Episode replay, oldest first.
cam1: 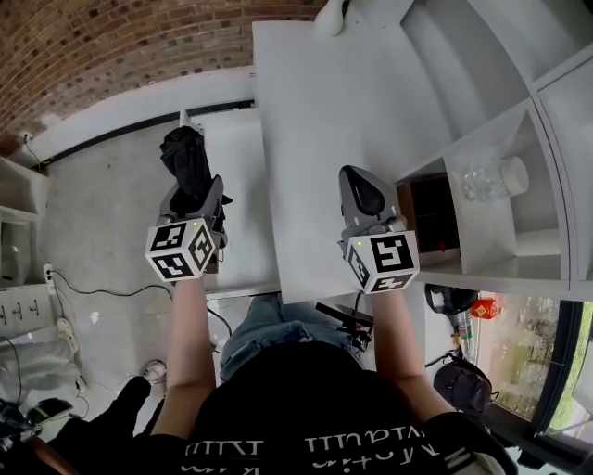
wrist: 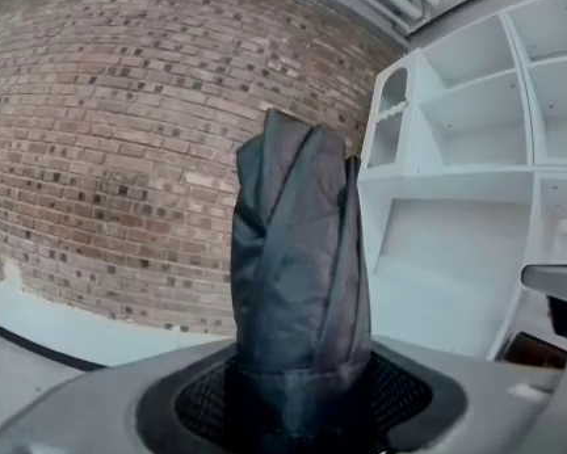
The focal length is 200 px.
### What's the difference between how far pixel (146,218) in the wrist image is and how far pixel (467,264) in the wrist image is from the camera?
19.4 cm

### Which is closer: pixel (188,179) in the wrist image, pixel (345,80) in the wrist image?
pixel (188,179) in the wrist image

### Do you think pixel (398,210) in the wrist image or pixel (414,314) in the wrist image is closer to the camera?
pixel (414,314) in the wrist image

